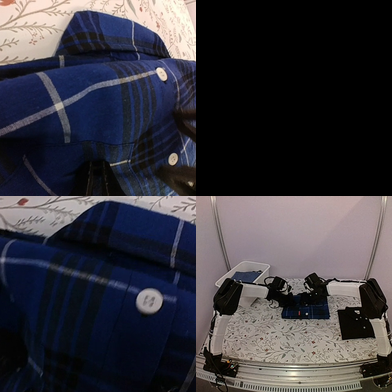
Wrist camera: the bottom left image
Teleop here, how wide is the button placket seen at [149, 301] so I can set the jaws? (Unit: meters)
Approximately 0.013 m
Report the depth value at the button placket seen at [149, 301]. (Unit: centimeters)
Approximately 9.3 cm
